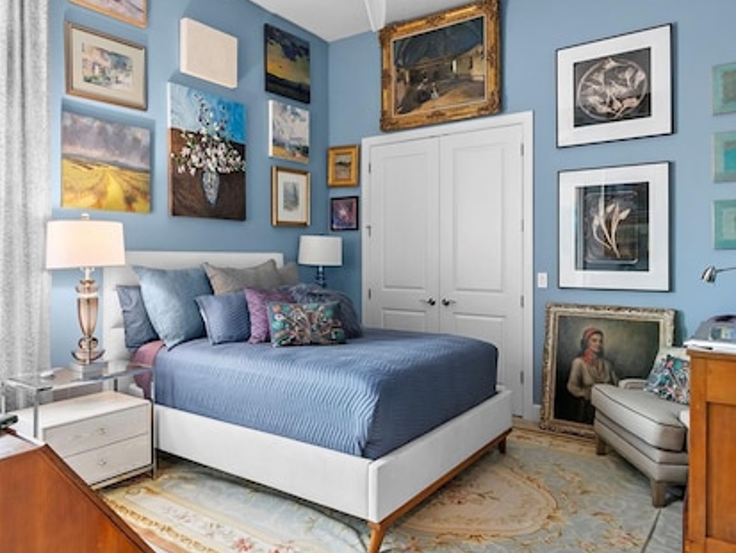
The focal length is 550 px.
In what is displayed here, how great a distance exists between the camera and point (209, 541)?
240cm

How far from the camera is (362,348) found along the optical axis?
2989 mm

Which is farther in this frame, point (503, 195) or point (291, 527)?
point (503, 195)

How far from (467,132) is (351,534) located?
3164 millimetres

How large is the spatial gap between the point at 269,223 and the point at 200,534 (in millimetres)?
2763

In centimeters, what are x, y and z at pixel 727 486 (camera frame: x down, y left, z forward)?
(67, -115, 182)

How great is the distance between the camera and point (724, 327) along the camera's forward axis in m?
3.05

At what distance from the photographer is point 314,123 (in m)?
5.13

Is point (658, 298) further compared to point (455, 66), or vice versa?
point (455, 66)

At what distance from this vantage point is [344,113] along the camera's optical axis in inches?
203

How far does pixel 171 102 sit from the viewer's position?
380 centimetres

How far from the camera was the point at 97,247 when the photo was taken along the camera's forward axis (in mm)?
2879

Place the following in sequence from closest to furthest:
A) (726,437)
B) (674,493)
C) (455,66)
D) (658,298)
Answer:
1. (726,437)
2. (674,493)
3. (658,298)
4. (455,66)

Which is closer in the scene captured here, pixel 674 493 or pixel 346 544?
pixel 346 544

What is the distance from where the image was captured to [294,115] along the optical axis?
489 centimetres

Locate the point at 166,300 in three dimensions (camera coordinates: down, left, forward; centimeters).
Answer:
(15, 123, 334)

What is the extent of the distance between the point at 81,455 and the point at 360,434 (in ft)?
4.76

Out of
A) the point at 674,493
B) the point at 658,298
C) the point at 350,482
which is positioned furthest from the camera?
the point at 658,298

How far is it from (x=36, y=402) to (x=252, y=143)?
2.69 meters

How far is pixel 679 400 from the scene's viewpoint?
3.05 m

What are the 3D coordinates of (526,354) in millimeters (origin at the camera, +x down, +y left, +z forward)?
(586, -1194, 4225)

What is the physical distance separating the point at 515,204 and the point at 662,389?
170 cm

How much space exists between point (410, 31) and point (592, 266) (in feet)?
8.07
